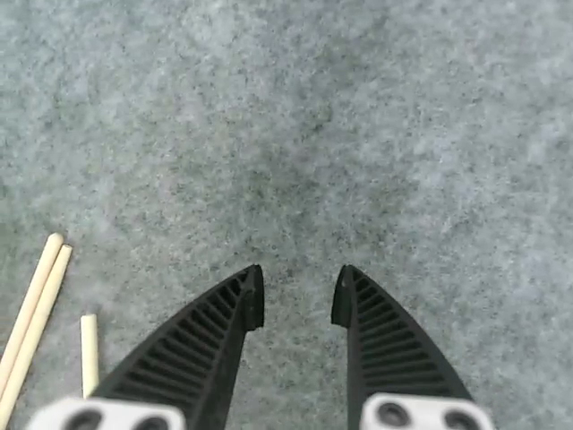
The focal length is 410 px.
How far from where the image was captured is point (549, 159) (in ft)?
0.439

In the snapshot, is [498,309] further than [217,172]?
No

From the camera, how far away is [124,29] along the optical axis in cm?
17.4

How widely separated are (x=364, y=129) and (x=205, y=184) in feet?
0.211

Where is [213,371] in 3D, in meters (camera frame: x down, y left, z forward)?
(0.035, 0.015, 0.088)

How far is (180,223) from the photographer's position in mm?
160

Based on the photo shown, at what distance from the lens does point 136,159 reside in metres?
0.167

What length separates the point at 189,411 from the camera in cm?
7.8

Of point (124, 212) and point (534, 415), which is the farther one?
point (124, 212)

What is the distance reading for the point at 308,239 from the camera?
0.491 ft

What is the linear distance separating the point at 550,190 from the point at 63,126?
7.44 inches

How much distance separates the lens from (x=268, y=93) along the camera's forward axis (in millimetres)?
158

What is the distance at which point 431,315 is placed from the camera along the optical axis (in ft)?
0.453

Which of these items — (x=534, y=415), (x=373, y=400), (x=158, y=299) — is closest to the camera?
(x=373, y=400)

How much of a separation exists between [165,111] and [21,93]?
72 millimetres

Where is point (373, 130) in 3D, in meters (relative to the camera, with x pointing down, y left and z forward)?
(-0.029, -0.033, 0.148)

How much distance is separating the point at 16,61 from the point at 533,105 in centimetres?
21.2

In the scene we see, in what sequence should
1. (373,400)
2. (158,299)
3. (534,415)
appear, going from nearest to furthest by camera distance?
(373,400) → (534,415) → (158,299)

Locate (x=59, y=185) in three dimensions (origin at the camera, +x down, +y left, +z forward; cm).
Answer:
(-1.0, 9.5, 17.4)

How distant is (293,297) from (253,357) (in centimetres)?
2.6

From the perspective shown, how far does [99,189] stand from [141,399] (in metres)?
0.112

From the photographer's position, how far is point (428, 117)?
0.144 m

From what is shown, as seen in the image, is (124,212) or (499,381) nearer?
(499,381)
